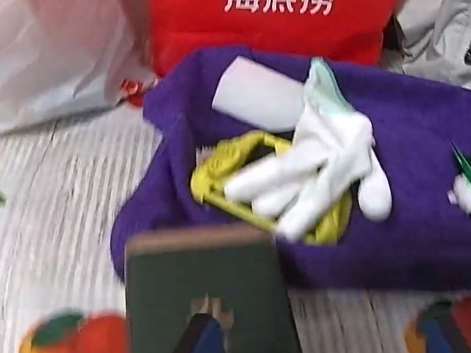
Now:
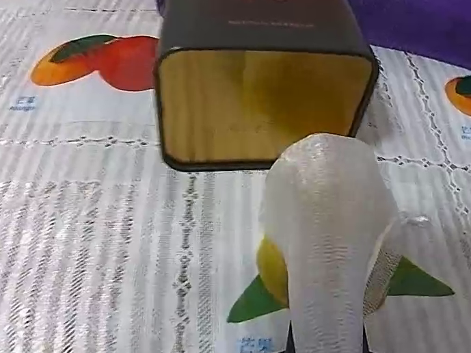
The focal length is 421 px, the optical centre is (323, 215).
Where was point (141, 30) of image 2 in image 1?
[107, 300]
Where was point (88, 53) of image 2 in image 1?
[65, 339]
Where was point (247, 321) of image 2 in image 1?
out of view
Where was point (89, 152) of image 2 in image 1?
out of view
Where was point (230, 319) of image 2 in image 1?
out of view
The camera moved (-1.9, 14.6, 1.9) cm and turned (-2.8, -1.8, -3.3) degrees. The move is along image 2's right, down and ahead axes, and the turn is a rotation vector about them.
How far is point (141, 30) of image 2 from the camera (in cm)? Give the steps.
In image 1: (107, 300)
Lens distortion: too large to triangulate
Depth by eye ≈ 22.0 cm
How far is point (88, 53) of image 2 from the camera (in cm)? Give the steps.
In image 1: (65, 339)
Lens distortion: too large to triangulate
Depth by eye ≈ 20.0 cm
